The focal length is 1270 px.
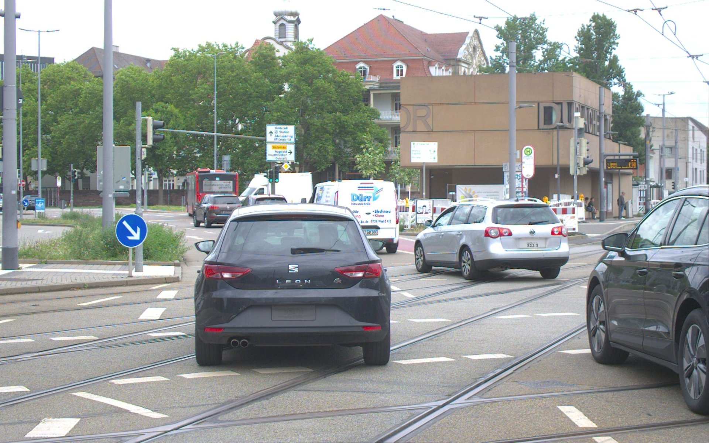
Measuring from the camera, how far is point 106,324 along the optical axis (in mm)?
14897

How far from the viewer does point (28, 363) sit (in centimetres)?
1144

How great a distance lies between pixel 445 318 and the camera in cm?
1551

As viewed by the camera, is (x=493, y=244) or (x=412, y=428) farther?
(x=493, y=244)

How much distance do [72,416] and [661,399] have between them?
433 cm

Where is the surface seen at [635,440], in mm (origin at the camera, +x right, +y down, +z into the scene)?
(1750, 1372, 7819)

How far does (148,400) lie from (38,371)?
181 centimetres

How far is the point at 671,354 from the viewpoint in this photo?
31.0 feet

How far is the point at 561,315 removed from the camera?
1602 centimetres

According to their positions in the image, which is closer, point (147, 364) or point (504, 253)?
point (147, 364)

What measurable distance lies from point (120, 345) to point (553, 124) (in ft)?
173

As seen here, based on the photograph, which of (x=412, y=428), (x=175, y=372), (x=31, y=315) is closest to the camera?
(x=412, y=428)

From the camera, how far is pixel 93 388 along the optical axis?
9.97m

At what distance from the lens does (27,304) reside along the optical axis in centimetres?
1748

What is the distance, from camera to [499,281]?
22231 mm

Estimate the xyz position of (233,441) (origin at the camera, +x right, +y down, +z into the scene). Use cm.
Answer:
(-74, 139, 789)

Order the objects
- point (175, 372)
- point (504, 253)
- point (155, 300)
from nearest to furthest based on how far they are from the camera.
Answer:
point (175, 372) < point (155, 300) < point (504, 253)

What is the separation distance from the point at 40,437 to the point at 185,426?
0.96m

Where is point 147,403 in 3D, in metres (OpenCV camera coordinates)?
(-1.49, 1.35, 9.25)

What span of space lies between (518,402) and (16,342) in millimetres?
5802

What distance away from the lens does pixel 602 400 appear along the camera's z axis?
9412 mm

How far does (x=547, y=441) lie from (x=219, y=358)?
365 centimetres

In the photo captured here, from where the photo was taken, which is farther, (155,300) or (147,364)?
(155,300)
